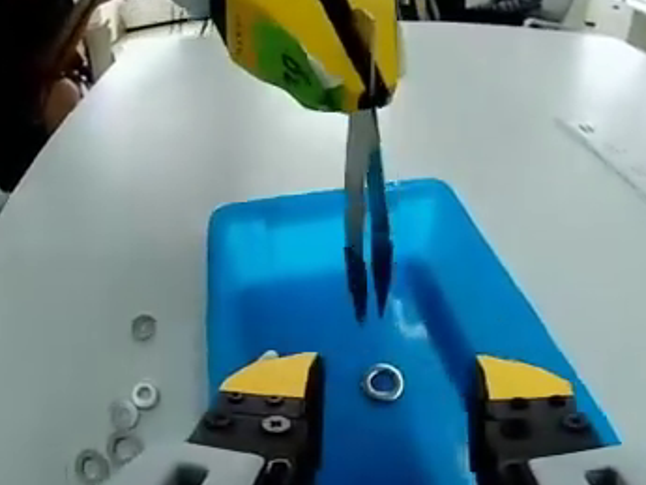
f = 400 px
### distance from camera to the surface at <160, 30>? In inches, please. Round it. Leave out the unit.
140

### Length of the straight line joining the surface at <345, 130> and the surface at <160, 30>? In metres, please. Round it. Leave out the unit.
4.24

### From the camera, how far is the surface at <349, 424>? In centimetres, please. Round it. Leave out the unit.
16

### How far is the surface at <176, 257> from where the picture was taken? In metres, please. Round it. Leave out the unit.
0.24

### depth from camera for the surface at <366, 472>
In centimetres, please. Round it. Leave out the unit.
15

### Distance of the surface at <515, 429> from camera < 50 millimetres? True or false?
false

